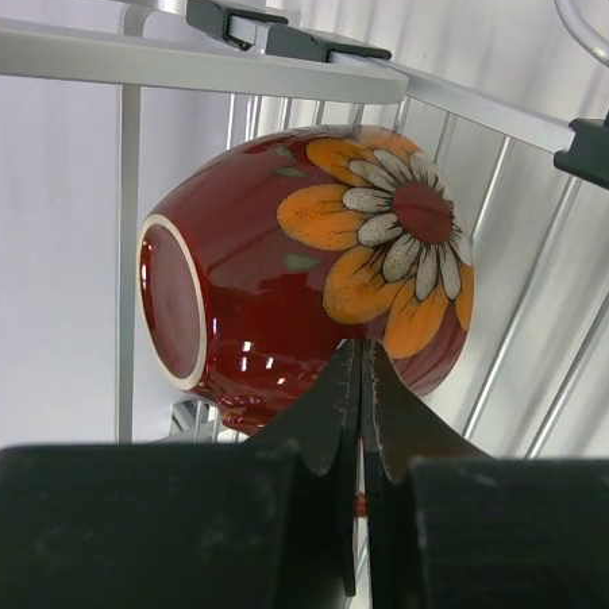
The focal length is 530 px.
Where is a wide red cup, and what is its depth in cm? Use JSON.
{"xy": [312, 238], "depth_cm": 14.5}
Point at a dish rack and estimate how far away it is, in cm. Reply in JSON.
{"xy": [332, 69], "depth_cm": 11.8}
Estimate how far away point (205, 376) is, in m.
0.145
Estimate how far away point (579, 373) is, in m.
0.198
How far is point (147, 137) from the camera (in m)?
0.363
